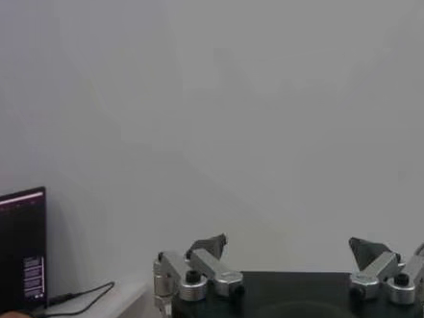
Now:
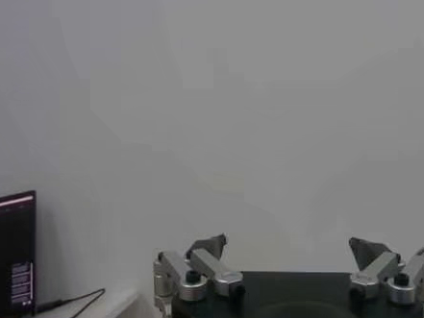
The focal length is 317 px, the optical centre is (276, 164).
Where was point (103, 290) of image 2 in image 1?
[112, 283]
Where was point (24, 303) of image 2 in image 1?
[36, 296]
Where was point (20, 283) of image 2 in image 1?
[32, 277]
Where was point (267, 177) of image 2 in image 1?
[273, 172]
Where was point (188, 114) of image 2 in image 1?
[194, 110]
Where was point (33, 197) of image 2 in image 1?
[42, 193]
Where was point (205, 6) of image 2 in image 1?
[209, 2]
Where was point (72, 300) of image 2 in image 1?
[83, 293]
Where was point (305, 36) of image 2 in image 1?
[309, 32]
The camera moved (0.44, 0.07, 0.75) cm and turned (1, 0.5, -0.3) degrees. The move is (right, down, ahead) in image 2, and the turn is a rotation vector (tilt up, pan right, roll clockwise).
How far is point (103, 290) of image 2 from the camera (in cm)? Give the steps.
Same point in image 1: (112, 283)
Lens distortion: small
Corrected for the turn = (112, 283) rotated by (-1, -0.5, 0.3) degrees = (107, 289)
Parallax in x = 107 − 103 = 4 px, too small to triangulate
Depth by eye ≈ 65.4 cm
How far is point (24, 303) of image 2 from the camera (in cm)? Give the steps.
Same point in image 1: (36, 296)
Lens distortion: small
Corrected for the turn = (36, 296) rotated by (-1, -0.5, 0.3) degrees = (29, 302)
Parallax in x = 29 − 24 = 5 px, too small to triangulate
Depth by eye ≈ 61.0 cm
